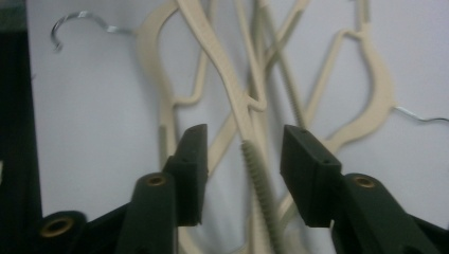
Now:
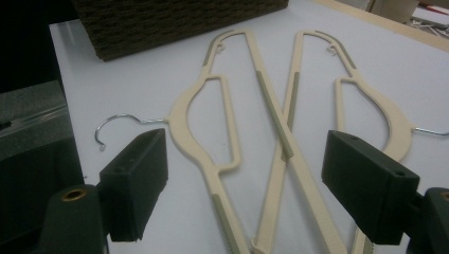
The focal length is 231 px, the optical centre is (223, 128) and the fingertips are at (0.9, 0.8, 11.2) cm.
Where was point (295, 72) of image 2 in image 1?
[298, 10]
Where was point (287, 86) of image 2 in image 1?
[283, 23]
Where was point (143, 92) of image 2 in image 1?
out of view
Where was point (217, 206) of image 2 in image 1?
[162, 139]
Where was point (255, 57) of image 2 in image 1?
out of view
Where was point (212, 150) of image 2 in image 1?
[175, 79]
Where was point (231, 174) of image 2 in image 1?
[187, 107]
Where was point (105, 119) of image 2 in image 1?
[65, 15]
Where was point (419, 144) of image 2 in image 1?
[393, 123]
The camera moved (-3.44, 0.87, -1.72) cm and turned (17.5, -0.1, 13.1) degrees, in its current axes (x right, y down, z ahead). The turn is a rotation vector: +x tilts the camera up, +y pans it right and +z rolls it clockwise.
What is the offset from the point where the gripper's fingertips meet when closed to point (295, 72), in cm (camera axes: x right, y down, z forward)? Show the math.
Match in image 1: (298, 10)
Lens distortion: small
With the camera's turn undone = (298, 10) rotated by (-17.5, 0.1, -13.1) degrees = (272, 77)
Parallax in x = 272 − 295 = -23 px
Pixels from centre = 272 − 223 = 49 px
Depth = (focal length × move right − pixels from centre × move ahead) / parallax = (231 × (-3.44) − 49 × (-1.72)) / (-23) = (-794.64 − (-84.28)) / (-23) = -710.36 / (-23) = 30.9 cm
Right of the camera = (x − centre x) × depth / focal length = (295 − 223) × 30.9 / 231 = 9.6 cm
Down from the camera = (y − centre y) × depth / focal length = (72 − 128) × 30.9 / 231 = -7.5 cm
Offset = (right, down, depth) − fingertips = (9.6, -7.5, 30.9) − (0.9, 0.8, 11.2) = (8.7, -8.3, 19.7) cm
Between the fingers? no
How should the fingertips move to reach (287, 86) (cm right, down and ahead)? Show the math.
Match in image 1: (283, 23)
Lens distortion: small
With the camera's turn undone = (283, 23) rotated by (-17.5, 0.1, -13.1) degrees = (263, 90)
Parallax in x = 263 − 287 = -24 px
Pixels from centre = 263 − 223 = 40 px
Depth = (focal length × move right − pixels from centre × move ahead) / parallax = (231 × (-3.44) − 40 × (-1.72)) / (-24) = (-794.64 − (-68.8)) / (-24) = -725.84 / (-24) = 30.2 cm
Right of the camera = (x − centre x) × depth / focal length = (287 − 223) × 30.2 / 231 = 8.4 cm
Down from the camera = (y − centre y) × depth / focal length = (86 − 128) × 30.2 / 231 = -5.5 cm
Offset = (right, down, depth) − fingertips = (8.4, -5.5, 30.2) − (0.9, 0.8, 11.2) = (7.5, -6.3, 19.0) cm
Between the fingers? no
